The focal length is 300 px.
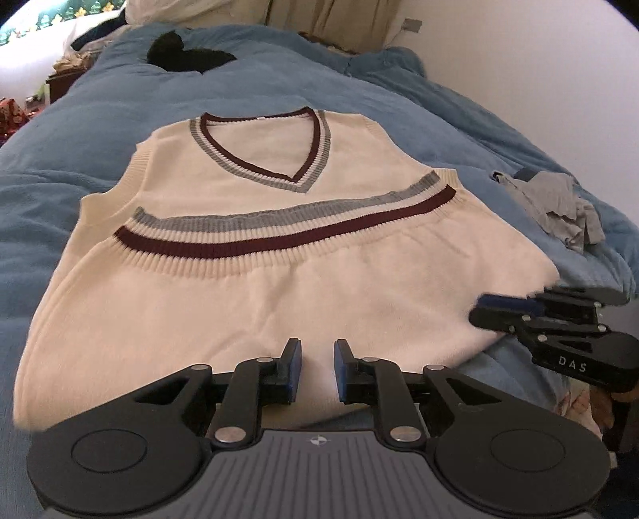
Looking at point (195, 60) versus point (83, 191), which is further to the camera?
point (195, 60)

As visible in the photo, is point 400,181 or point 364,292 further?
point 400,181

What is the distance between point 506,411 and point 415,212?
0.822 feet

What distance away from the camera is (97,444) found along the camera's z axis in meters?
0.044

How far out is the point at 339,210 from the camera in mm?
270

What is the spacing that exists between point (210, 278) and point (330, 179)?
18.2 centimetres

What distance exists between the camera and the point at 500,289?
23.2 cm

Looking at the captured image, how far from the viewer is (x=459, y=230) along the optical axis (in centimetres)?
27.6

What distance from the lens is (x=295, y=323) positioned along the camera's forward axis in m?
0.170

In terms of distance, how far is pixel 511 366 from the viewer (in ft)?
0.619

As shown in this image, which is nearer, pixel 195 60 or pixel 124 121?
pixel 124 121

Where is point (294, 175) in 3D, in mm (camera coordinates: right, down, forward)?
(-29, -114, 311)

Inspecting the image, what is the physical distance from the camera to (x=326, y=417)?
0.130 meters

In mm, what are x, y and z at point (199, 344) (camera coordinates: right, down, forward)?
(-63, 34, 143)

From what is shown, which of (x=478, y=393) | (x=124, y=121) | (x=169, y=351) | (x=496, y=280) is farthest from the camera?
(x=124, y=121)

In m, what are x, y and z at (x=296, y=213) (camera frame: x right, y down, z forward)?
(-0.021, -0.058, 0.259)

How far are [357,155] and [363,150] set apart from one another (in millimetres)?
19

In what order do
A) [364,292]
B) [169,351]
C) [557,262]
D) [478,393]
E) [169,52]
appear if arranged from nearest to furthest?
[478,393], [169,351], [364,292], [557,262], [169,52]

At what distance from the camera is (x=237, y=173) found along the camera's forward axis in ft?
0.993

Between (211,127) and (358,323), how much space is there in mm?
343

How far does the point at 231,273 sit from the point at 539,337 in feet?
0.691

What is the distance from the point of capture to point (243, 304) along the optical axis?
0.175 m

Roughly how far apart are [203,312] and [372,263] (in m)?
0.129
